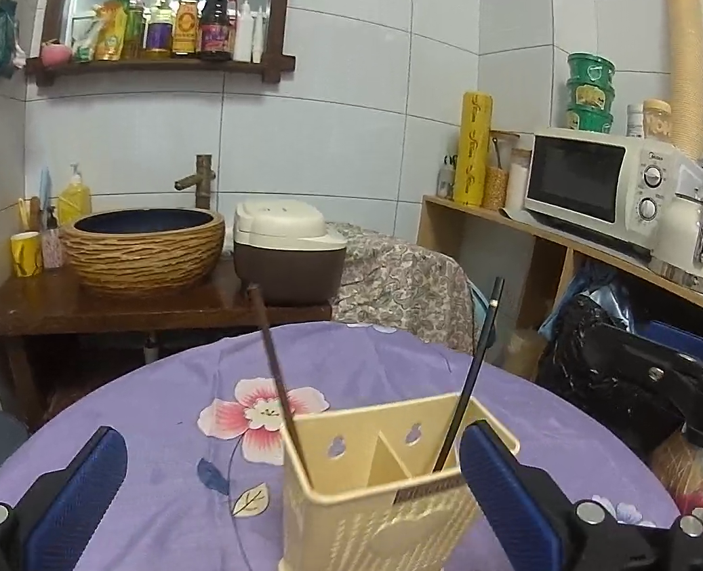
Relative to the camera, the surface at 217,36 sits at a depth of 899 mm.
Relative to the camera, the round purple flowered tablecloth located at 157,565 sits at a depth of 251 mm.
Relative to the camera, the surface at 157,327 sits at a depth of 737 mm.
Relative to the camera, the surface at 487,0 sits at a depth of 1227 mm.
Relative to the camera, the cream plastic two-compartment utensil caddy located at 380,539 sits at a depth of 218 mm.
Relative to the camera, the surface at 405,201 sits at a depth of 1407 mm.
